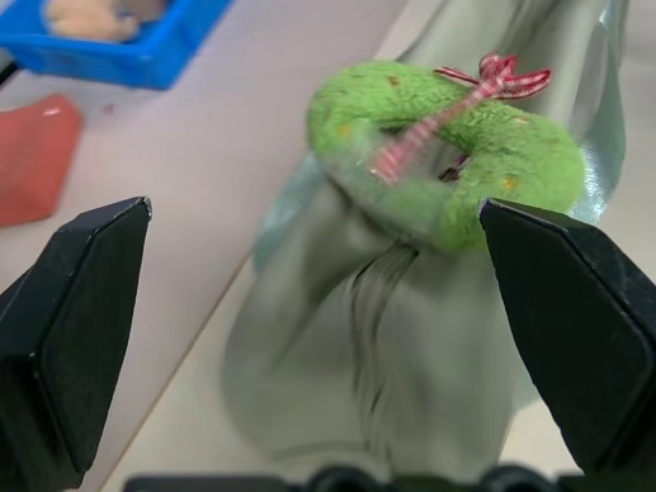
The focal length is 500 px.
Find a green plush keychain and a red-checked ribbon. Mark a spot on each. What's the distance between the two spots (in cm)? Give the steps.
Green plush keychain: at (524, 161), depth ≈ 13.6 cm
Red-checked ribbon: at (499, 83), depth ≈ 15.9 cm
Offset in the image plane ≈ 2.7 cm
Depth offset = 15.9 - 13.6 = 2.3 cm
Total distance = √(offset in the image plane² + depth offset²) = √(2.7² + 2.3²) = 3.5 cm
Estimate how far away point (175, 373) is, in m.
0.307
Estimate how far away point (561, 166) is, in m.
0.133
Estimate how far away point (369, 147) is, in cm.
16.1
